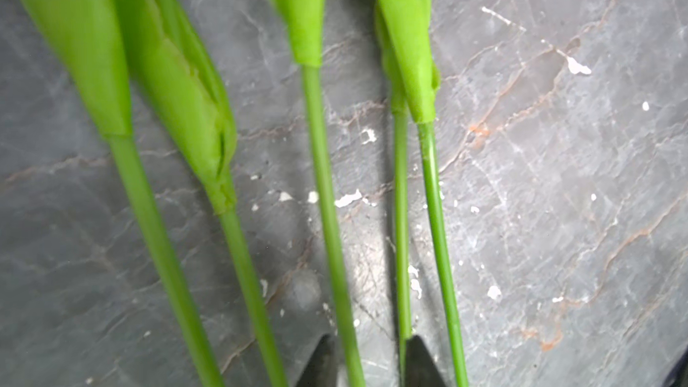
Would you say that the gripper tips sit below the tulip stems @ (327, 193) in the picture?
Yes.
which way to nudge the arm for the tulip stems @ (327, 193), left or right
Left.
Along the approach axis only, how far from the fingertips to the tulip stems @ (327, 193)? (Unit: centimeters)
Approx. 2.8 cm.
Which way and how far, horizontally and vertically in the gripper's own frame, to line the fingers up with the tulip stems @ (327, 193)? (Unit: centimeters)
1.5 cm left, 3.0 cm up.
